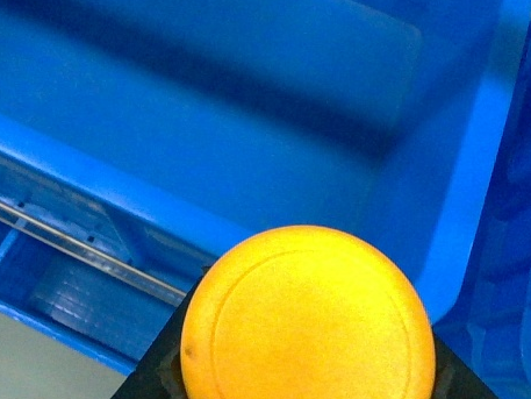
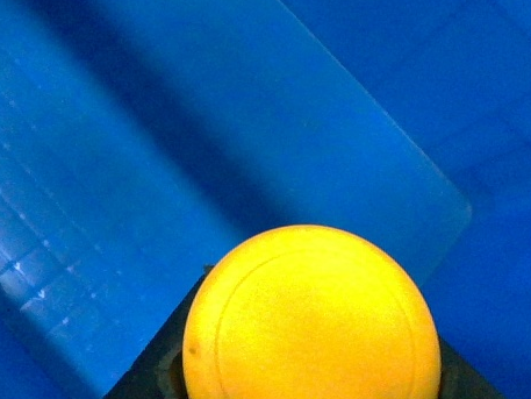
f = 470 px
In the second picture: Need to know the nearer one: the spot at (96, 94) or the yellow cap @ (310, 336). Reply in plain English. That would be the yellow cap @ (310, 336).
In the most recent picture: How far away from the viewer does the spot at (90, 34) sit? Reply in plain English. 31.6 cm or so.
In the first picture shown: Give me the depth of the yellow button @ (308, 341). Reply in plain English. The depth is 6.6 cm.
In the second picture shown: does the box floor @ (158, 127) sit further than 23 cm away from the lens yes
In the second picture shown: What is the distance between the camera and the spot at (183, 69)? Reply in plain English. Close to 32.9 cm.
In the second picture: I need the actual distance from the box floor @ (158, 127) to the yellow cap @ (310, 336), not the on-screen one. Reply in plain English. About 26.9 cm, straight-line.
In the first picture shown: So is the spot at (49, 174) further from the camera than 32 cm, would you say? no
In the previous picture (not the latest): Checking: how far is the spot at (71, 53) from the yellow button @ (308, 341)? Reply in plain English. 39.0 cm
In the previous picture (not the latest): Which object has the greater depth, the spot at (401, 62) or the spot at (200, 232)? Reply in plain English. The spot at (401, 62) is farther.
